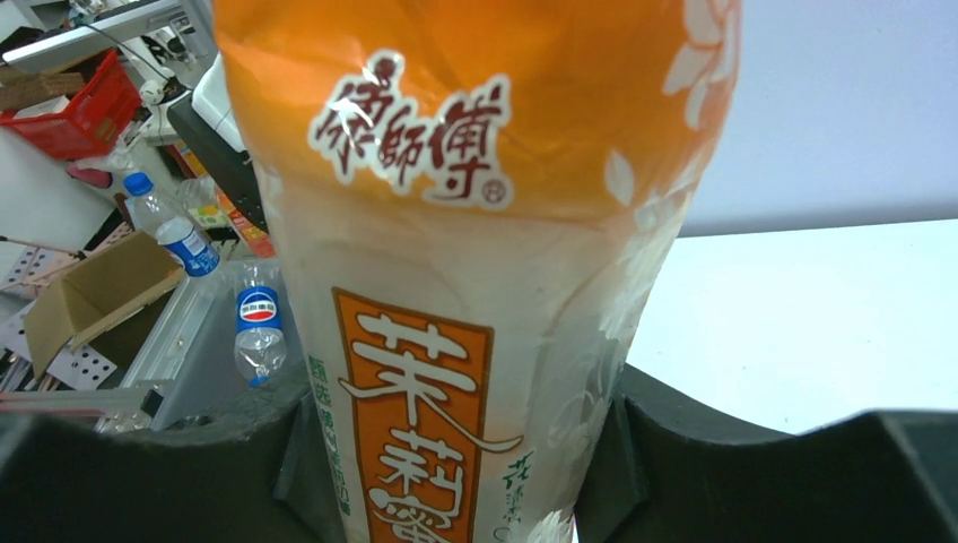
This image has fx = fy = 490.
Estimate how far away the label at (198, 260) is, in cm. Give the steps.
True size ~ 6.6 cm
Endpoints: (182, 239), (209, 273)
Size in the image = sqrt((209 - 182)**2 + (273 - 239)**2) = 43 px
Depth = focal length * true size / size in the image = 490 * 6.6 / 43 = 75.2 cm
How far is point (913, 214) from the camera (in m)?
0.690
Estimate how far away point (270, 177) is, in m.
0.061
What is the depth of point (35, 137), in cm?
197.1
